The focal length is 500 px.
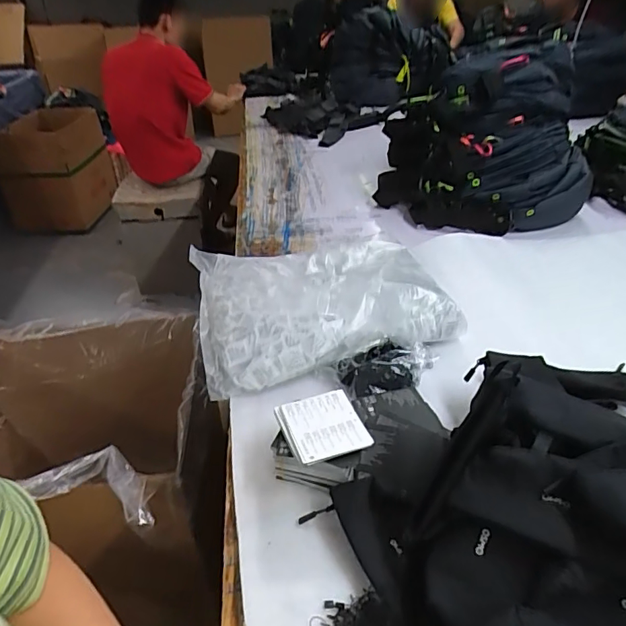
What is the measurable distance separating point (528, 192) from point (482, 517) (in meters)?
1.021

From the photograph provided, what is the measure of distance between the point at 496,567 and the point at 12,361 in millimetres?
1122

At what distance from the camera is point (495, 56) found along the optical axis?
1604 mm

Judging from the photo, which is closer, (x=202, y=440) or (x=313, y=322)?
(x=313, y=322)

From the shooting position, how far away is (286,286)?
88.7 centimetres

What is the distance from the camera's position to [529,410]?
57.6 cm

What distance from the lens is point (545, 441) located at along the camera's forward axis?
56.2 centimetres

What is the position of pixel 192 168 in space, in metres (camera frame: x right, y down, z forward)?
(-0.629, -0.752, 2.581)

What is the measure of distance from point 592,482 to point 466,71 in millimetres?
1469

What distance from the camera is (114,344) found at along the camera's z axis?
1.256 meters

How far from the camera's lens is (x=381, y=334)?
825 mm

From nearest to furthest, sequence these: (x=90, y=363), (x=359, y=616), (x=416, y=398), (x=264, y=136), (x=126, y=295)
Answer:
(x=359, y=616)
(x=416, y=398)
(x=90, y=363)
(x=264, y=136)
(x=126, y=295)

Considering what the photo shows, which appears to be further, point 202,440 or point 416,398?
point 202,440

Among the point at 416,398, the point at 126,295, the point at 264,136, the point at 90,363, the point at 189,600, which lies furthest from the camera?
the point at 126,295

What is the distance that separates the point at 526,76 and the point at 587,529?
1303 mm

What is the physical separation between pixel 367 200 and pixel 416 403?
90.6cm

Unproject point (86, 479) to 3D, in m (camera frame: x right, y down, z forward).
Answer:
(-0.394, 0.290, 0.863)

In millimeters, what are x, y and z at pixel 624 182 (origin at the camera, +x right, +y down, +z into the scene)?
(922, -387, 1466)

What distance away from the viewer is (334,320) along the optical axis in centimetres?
83.3

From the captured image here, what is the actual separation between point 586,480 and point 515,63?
51.59 inches

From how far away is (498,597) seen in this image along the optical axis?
456 mm

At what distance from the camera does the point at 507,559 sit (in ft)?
1.582

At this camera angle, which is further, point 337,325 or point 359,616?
point 337,325
